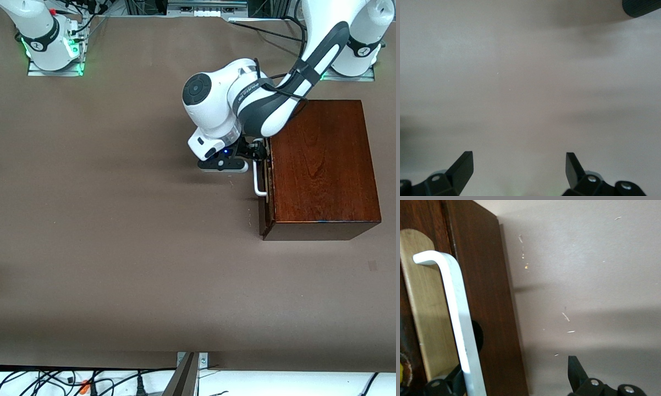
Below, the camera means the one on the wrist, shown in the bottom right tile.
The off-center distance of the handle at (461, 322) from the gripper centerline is 4.2 cm left.
